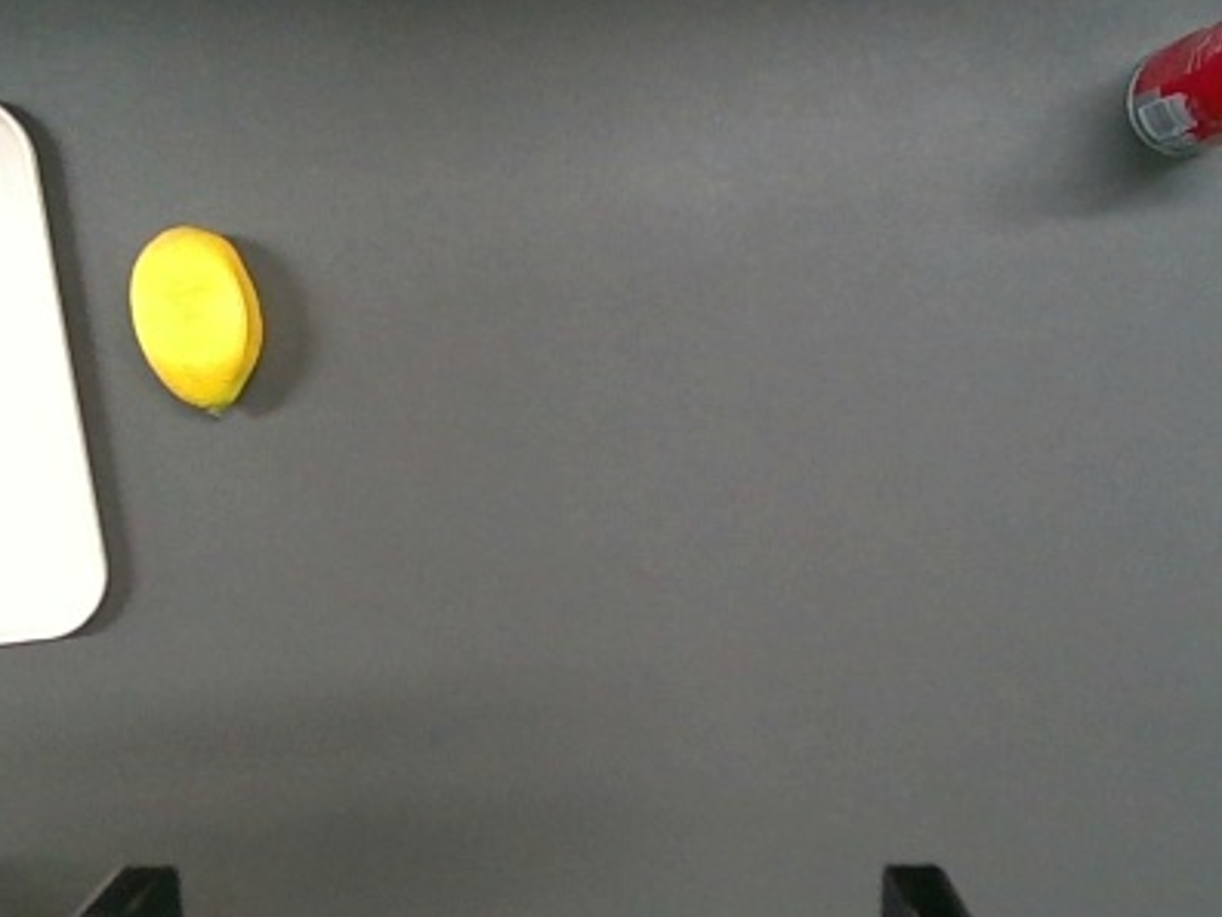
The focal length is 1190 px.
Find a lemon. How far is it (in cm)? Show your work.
Pixel: (192, 294)
Endpoints: (158, 238), (237, 395)
Size in the image = √((237 − 158)² + (395 − 238)²) = 176 px
Actual size ≈ 8.0 cm
Distance from the camera = focal length × actual size ÷ size in the image = 1190 × 8.0 ÷ 176 = 54.1 cm
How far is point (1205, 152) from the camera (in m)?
0.577
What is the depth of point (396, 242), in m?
0.584
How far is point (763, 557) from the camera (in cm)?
60.3
